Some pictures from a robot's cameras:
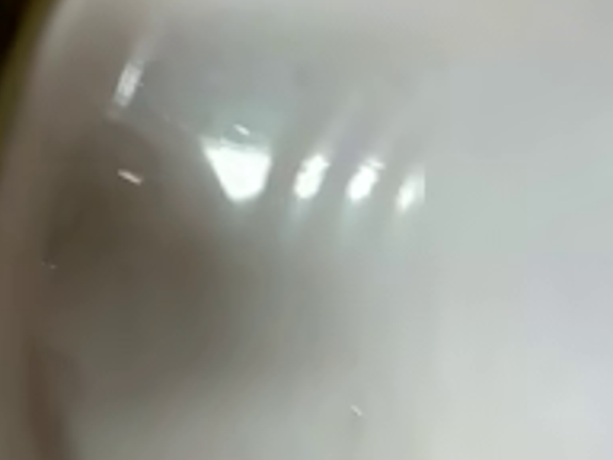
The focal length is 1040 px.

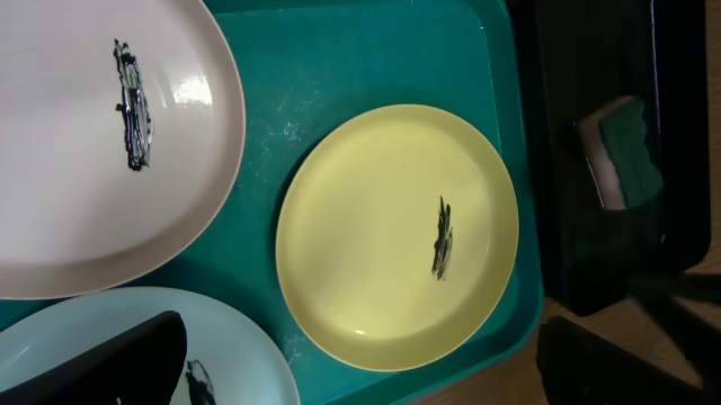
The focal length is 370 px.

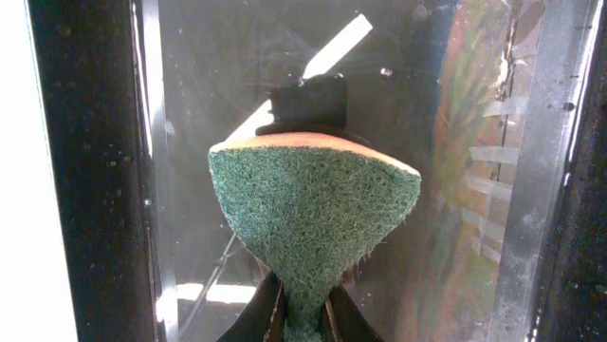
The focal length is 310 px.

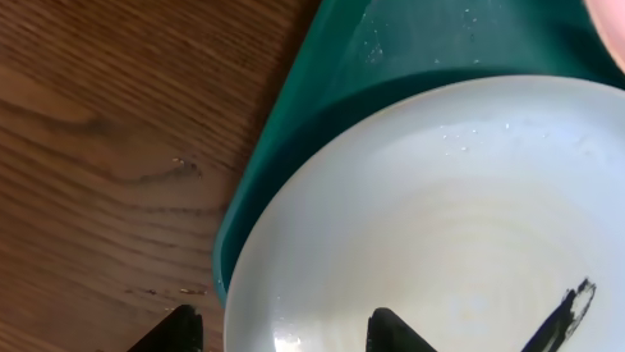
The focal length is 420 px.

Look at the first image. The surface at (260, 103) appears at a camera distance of 14.0 centimeters.
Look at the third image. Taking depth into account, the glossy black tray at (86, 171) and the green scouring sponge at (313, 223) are 8.0 centimeters apart.
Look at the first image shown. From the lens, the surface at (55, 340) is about 13.2 centimeters away.
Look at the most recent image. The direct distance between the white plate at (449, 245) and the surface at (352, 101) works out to 6.5 centimeters.
